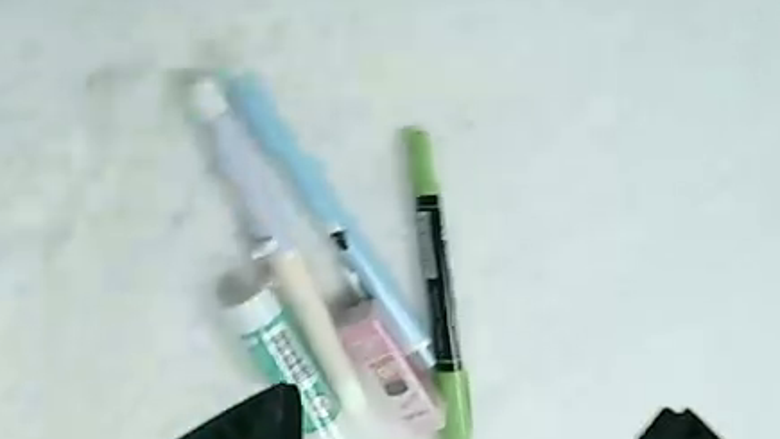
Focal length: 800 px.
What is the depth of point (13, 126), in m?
0.276
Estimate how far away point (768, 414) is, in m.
0.451
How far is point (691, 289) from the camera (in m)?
0.419
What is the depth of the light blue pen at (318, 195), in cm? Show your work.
True size ~ 14.5 cm
Endpoints: (232, 74), (434, 359)
Apparent size = sqrt((434 - 232)**2 + (359 - 74)**2) = 349 px
Depth = focal length * true size / apparent size = 800 * 14.5 / 349 = 33.2 cm
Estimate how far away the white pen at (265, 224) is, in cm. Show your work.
True size ~ 14.3 cm
Endpoints: (202, 80), (348, 409)
Apparent size = sqrt((348 - 202)**2 + (409 - 80)**2) = 360 px
Depth = focal length * true size / apparent size = 800 * 14.3 / 360 = 31.8 cm
